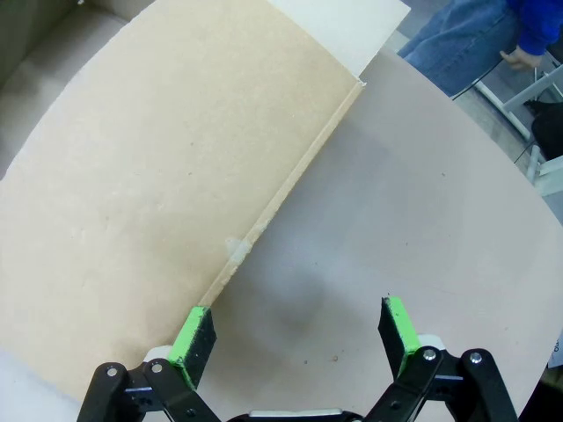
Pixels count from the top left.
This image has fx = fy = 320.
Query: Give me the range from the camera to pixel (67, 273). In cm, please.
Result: Roughly 12.0 cm from the viewpoint.
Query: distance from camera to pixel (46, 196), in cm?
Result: Its depth is about 11.6 cm.
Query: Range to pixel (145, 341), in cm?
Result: Depth: 13.3 cm.
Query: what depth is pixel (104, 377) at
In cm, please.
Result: Roughly 8.2 cm.
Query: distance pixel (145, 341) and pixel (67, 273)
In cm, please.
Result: It comes to 4.8 cm.
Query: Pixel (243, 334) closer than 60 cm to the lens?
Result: Yes.
